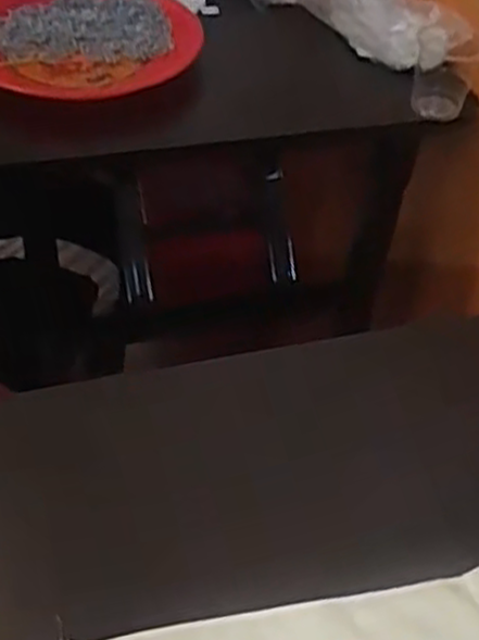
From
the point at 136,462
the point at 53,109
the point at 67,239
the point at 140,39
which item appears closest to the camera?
the point at 136,462

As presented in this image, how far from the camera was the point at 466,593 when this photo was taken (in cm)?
42.4

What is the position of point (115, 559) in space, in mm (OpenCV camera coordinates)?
(-111, 214, 727)

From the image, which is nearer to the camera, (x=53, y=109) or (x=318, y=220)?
(x=53, y=109)

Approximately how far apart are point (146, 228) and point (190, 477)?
1.106ft

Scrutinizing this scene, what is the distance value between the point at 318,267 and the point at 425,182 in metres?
0.209

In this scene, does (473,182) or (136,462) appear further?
(473,182)

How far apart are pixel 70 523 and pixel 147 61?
45.6 cm

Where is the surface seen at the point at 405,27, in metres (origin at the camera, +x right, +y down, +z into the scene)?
(0.168, -0.296, 0.859)

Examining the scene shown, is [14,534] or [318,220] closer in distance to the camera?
[14,534]

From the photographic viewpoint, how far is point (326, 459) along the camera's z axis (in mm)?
688

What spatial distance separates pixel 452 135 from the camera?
832 millimetres

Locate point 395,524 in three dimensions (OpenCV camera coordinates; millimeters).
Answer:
(135, 176, 708)

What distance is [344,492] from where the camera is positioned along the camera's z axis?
2.303ft

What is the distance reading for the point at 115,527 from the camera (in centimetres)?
72.0

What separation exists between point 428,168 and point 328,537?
15.77 inches

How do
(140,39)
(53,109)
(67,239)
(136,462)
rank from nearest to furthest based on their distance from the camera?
(136,462)
(53,109)
(140,39)
(67,239)

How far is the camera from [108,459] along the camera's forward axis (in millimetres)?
684

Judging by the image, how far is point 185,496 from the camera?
70.6 cm

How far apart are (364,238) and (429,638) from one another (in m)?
0.651

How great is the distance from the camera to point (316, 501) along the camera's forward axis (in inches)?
27.83

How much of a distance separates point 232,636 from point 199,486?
0.310 meters

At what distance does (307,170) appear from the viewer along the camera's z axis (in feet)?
2.916
